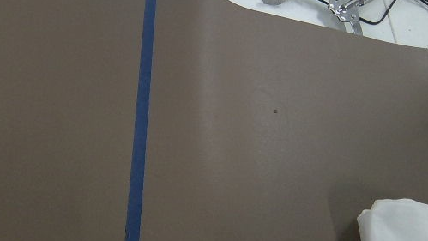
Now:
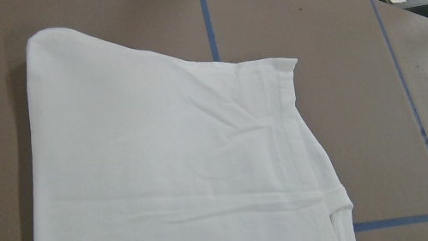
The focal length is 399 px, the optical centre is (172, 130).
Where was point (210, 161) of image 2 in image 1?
out of view
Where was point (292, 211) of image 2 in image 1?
out of view
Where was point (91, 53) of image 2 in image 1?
[410, 218]
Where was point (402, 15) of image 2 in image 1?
out of view
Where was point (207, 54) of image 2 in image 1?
out of view
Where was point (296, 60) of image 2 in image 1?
out of view
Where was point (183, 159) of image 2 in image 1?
out of view
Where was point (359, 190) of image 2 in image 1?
out of view
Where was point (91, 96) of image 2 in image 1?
out of view
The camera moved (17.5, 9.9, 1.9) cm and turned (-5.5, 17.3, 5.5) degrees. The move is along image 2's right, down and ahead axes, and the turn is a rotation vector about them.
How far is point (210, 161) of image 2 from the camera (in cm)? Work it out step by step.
Match in image 1: out of view, so can't triangulate
Depth ≈ 39.4 cm
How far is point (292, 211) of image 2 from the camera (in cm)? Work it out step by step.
Match in image 1: out of view, so can't triangulate
Depth ≈ 41.8 cm
